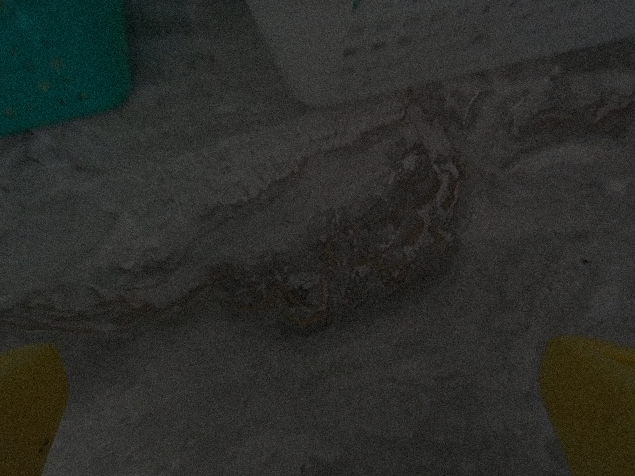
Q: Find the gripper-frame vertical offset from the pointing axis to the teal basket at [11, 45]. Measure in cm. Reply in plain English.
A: In the tool frame, the up-or-down offset from the tool line to the teal basket at [11, 45] is 4.3 centimetres up.
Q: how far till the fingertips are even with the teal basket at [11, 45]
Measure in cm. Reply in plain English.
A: Along the tool axis, the teal basket at [11, 45] sits beyond the tool tip by 10.5 centimetres.
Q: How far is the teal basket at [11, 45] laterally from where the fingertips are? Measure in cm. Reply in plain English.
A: The sideways correction needed to align the end effector with the teal basket at [11, 45] is 10.2 centimetres to the left.
